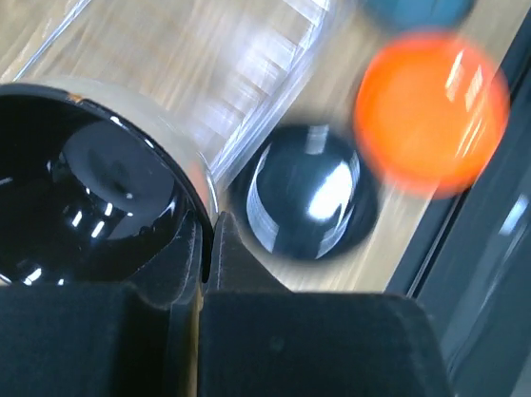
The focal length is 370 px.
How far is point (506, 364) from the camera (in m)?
0.37
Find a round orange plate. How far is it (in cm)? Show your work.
Location: (431, 112)
Opposite edges: (364, 75), (495, 150)
Span in pixels = √((495 − 364)² + (150 − 75)²) = 151 px
True span ≈ 15.3 cm
Distance = focal length × true span / span in pixels = 370 × 15.3 / 151 = 37.5 cm
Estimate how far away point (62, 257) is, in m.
0.17
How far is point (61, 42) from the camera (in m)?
0.38
